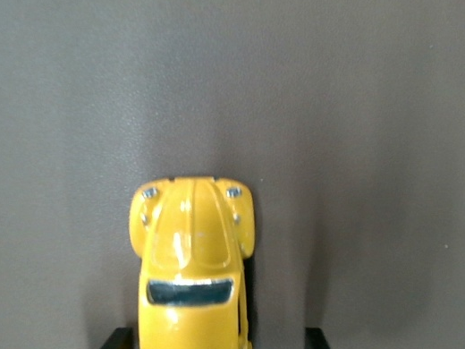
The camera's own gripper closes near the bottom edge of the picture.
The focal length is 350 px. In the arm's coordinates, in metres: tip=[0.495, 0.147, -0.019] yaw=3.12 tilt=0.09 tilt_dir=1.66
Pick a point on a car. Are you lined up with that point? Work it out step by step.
Car: pixel (192, 293)
Where the gripper would land: (218, 339)
Error right in the picture ≈ -0.006 m
Error up in the picture ≈ 0.040 m
Picture right, in the arm's axes = (cos(yaw), sin(yaw)) = (cos(3.12), sin(3.12)) = (-1.000, 0.022)
Picture up, in the arm's axes = (-sin(yaw), cos(yaw)) = (-0.022, -1.000)
Move = error right × picture right + error up × picture up = -0.006 × (-1.000, 0.022) + 0.040 × (-0.022, -1.000) = (0.005, -0.040) m
Goal = tip + move = (0.495, 0.147) + (0.005, -0.040) = (0.500, 0.107) m
Distance to move = √(0.005² + (-0.040)²) = 0.040 m
Lined up (within 0.02 m)? 0.040 ≥ 0.02, so no
